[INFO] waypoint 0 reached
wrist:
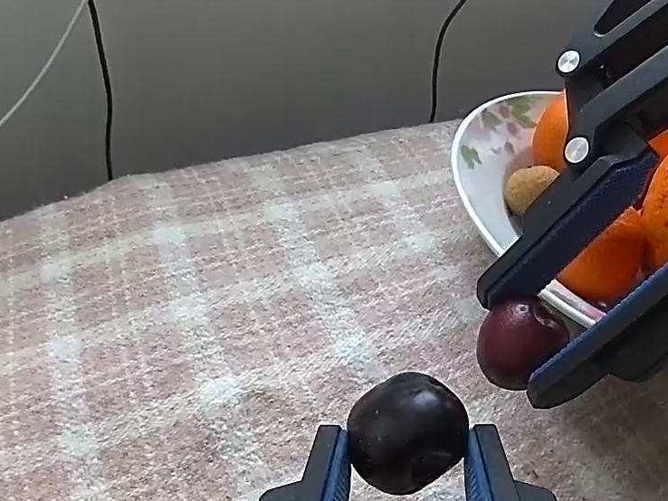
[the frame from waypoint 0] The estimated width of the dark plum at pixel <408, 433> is 0.027 metres.
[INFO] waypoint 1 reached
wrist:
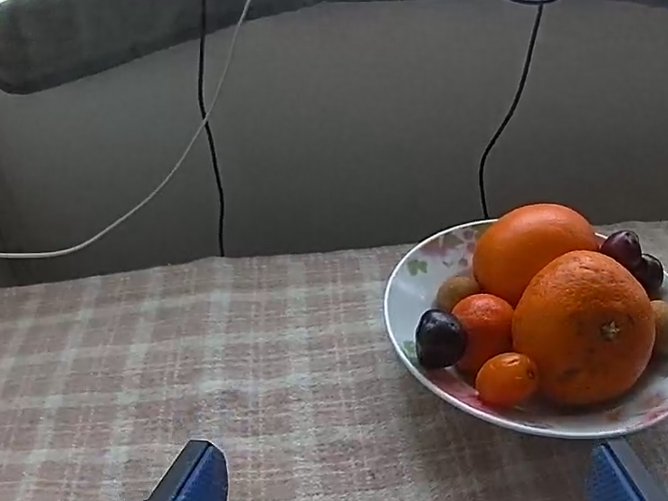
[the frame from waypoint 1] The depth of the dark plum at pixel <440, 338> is 0.251 metres.
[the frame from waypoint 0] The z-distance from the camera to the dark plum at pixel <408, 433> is 0.113 metres.
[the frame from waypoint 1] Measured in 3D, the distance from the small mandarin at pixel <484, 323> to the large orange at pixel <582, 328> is 0.051 metres.
